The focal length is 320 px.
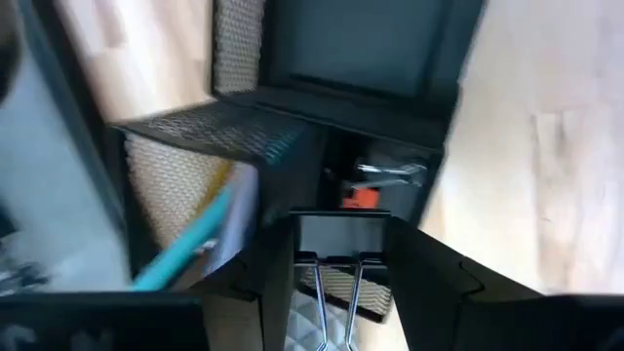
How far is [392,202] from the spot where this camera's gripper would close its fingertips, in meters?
0.065

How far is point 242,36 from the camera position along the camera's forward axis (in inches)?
6.76

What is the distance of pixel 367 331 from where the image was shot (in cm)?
22.0

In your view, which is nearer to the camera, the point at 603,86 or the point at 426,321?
the point at 426,321

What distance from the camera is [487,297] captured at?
0.056m

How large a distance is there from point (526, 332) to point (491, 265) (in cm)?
14.7

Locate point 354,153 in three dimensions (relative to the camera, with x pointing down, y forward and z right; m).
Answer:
(-0.013, 0.159, 0.020)

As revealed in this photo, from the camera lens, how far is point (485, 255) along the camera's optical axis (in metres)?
0.171

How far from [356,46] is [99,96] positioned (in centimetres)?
19.5

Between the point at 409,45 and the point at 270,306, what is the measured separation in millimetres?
132

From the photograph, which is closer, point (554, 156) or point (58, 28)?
point (554, 156)

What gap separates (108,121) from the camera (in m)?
0.238

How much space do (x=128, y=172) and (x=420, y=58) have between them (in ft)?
0.755

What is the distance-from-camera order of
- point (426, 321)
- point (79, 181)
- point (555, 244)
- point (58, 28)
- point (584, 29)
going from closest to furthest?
point (426, 321), point (584, 29), point (555, 244), point (58, 28), point (79, 181)

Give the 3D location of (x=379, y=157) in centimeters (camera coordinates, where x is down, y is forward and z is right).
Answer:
(-1.0, 15.6, 3.2)

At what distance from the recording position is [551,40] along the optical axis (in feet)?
0.426

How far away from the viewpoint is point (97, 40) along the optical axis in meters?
0.214

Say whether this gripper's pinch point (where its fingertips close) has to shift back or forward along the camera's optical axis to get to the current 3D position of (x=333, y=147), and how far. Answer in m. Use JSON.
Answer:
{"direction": "forward", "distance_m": 0.048}

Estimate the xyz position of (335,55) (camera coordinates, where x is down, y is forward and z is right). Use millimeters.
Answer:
(-63, 161, 11)

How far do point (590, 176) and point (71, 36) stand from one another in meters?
0.324

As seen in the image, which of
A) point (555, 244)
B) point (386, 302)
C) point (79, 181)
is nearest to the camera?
point (555, 244)

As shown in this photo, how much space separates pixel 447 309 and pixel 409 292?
0.060 feet

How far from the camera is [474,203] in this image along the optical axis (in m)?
0.163

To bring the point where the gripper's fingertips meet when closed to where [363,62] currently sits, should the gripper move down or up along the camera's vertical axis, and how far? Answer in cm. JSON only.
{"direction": "up", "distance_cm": 7.7}

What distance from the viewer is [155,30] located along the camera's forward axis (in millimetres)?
196

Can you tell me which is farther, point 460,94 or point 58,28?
point 58,28

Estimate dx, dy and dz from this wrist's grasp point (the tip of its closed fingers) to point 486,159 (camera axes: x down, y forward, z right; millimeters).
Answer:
(-28, 45, 74)
